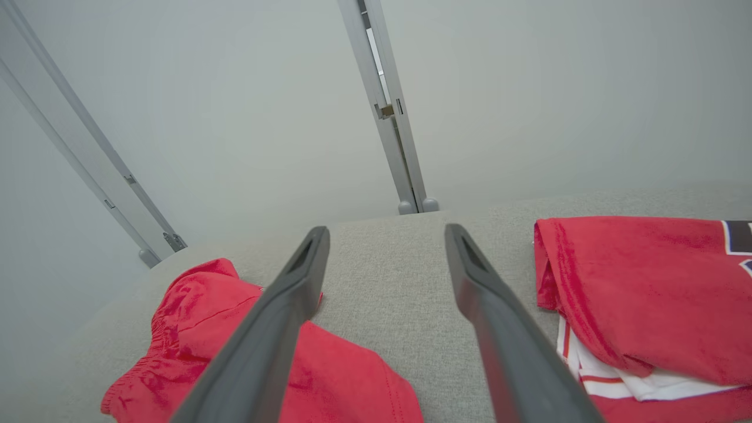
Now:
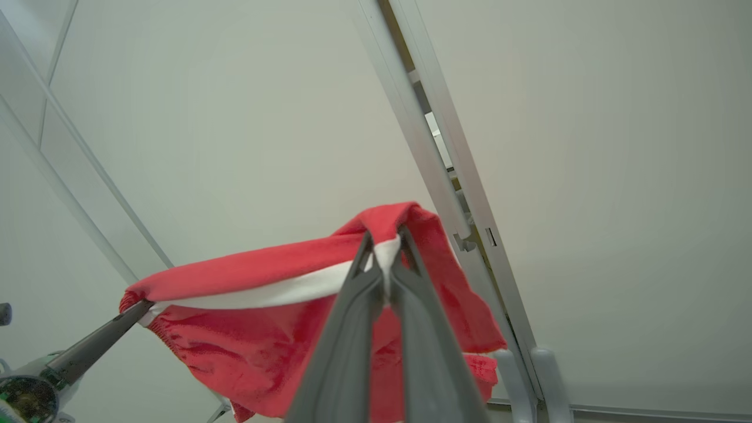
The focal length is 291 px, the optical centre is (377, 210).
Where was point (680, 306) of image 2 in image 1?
[510, 156]
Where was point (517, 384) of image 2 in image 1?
hidden
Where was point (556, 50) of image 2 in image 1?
out of view
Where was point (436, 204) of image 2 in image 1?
[365, 84]
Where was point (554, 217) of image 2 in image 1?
[440, 90]
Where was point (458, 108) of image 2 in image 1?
out of view
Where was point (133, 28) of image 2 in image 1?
out of view
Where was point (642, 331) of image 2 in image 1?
[489, 176]
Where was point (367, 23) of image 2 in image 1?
out of view
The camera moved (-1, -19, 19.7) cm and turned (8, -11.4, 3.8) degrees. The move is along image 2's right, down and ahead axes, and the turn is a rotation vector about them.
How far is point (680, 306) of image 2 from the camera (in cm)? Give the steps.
Same point in image 1: (510, 156)
Lens distortion: too large to triangulate
Depth ≈ 38.9 cm
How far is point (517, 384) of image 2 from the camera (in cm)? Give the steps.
Same point in image 1: hidden, so can't triangulate
Depth ≈ 55.9 cm
